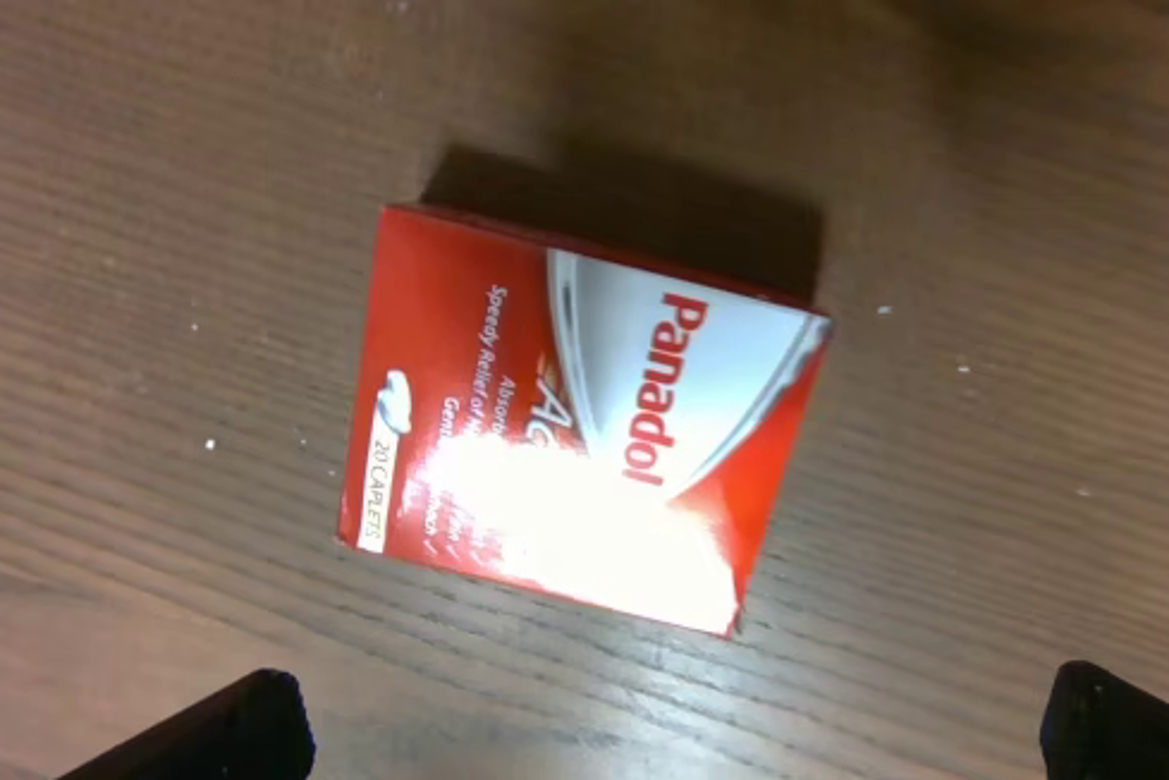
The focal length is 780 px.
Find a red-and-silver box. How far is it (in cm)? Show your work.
Position in the image: (589, 374)
Edge pixels: (362, 369), (783, 469)
Size in the image = √((783 − 362)² + (469 − 369)²) = 433 px
True size ≈ 8.2 cm
Distance = focal length × true size / size in the image = 780 × 8.2 / 433 = 14.8 cm
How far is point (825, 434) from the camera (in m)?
0.18
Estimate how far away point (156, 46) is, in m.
0.16
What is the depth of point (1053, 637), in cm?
18.9
